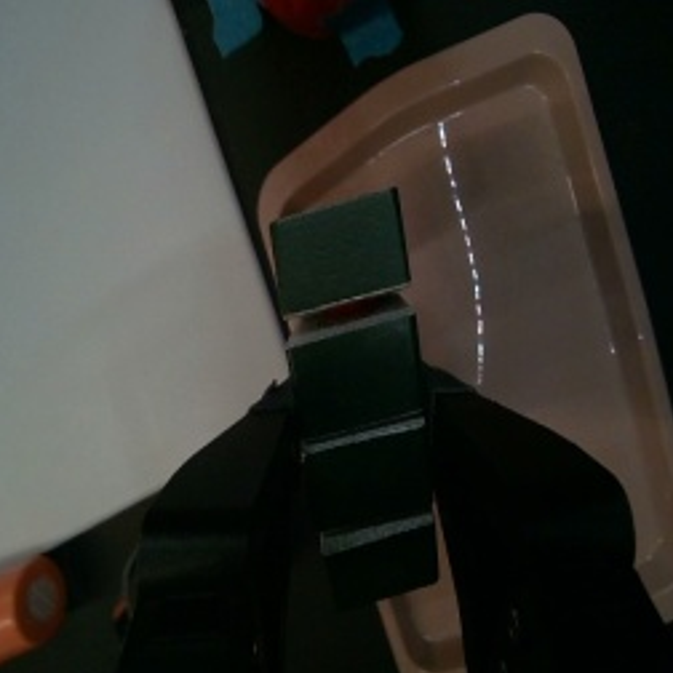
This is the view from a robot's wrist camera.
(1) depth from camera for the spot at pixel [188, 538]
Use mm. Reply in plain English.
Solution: 70 millimetres from the camera.
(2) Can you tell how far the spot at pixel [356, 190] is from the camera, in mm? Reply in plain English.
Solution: Estimated at 204 millimetres.
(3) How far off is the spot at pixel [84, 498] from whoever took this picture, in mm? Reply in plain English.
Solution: Maybe 234 millimetres.
